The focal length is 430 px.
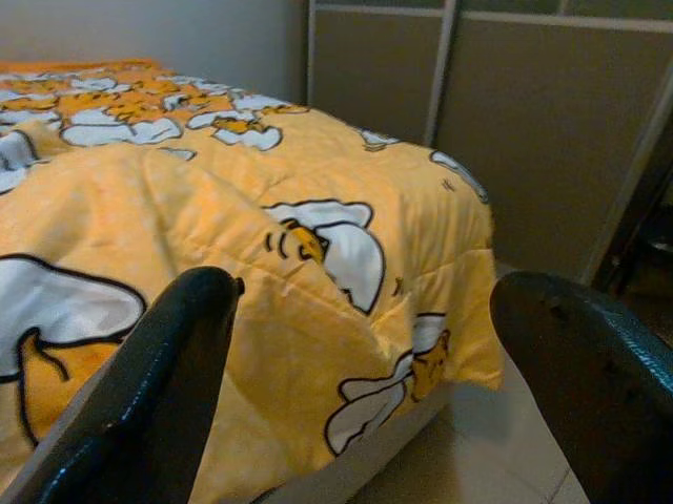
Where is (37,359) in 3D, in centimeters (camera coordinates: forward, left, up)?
(32.3, 22.5, -8.4)

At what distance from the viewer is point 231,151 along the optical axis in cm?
65.1

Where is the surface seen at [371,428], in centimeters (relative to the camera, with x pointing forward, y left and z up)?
(54.3, -4.7, -22.9)

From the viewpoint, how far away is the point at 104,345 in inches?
13.14

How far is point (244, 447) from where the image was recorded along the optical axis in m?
0.372

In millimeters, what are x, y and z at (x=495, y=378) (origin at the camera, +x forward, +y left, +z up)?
(725, -275, -221)

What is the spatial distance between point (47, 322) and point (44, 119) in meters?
0.628

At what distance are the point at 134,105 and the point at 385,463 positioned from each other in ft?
2.884

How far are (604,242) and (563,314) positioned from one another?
1.271m

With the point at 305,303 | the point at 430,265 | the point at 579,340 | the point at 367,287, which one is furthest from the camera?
the point at 430,265

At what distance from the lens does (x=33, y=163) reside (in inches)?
19.50

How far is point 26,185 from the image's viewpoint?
415 mm

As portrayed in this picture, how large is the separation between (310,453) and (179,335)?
0.485 metres

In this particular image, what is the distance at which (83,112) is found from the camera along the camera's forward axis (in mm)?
835

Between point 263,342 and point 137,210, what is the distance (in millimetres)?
169

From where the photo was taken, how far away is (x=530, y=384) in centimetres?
9.1

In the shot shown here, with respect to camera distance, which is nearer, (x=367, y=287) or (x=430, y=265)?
(x=367, y=287)

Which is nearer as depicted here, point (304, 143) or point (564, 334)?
point (564, 334)

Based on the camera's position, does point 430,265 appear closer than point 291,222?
No

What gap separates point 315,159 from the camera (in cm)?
64.8

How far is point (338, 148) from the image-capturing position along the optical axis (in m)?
0.701

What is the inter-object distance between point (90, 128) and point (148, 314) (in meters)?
0.810

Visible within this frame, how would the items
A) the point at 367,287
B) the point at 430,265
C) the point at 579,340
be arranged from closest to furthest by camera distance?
1. the point at 579,340
2. the point at 367,287
3. the point at 430,265
